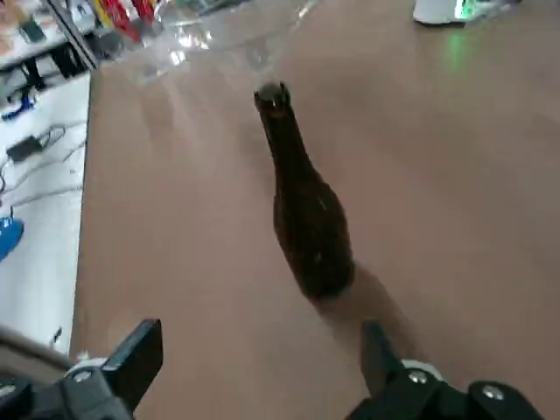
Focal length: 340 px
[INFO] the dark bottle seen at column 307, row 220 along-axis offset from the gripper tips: 20.7 centimeters.
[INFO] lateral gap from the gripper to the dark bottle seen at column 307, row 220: Right: 3.2 centimeters.
